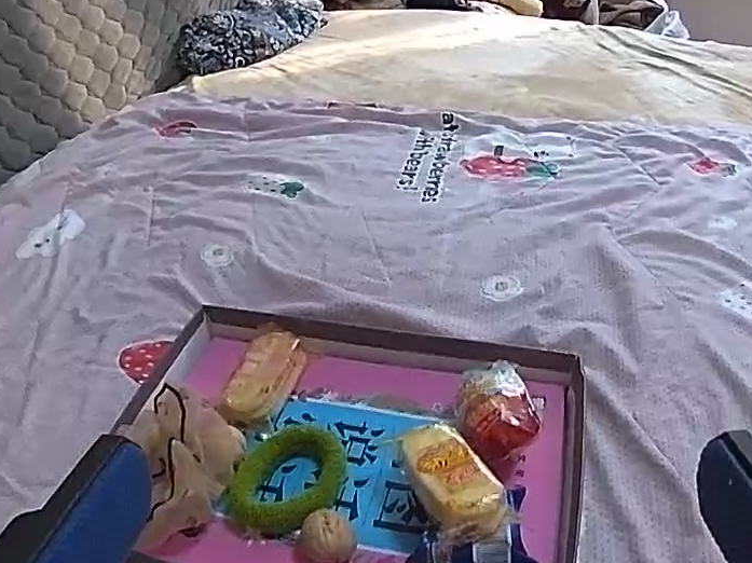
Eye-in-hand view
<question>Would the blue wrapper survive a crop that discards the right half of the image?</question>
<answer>No</answer>
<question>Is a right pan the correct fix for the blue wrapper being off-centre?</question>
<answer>Yes</answer>
